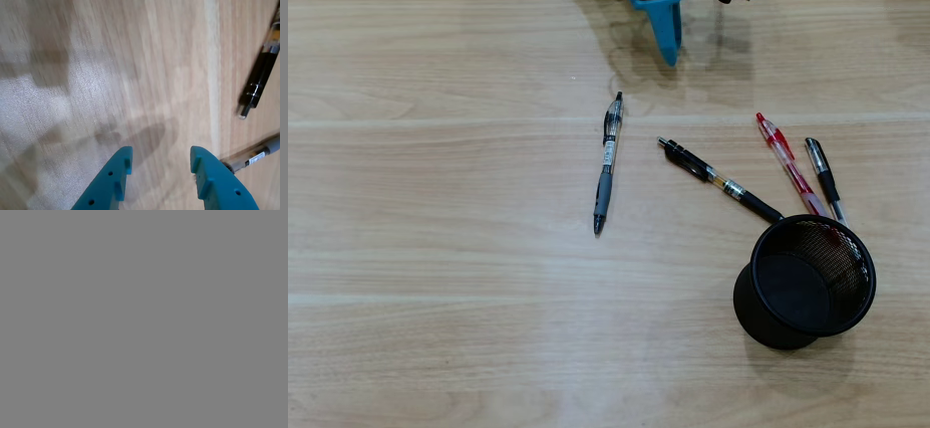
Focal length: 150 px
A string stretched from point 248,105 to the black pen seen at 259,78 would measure 38 mm.
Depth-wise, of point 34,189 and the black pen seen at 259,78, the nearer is point 34,189.
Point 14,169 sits 150 mm from the camera.
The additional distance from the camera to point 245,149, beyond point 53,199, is 92 mm.
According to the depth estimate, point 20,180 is 156 mm from the camera.
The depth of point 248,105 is 217 mm.
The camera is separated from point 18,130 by 140 mm.
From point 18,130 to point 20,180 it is 56 mm.
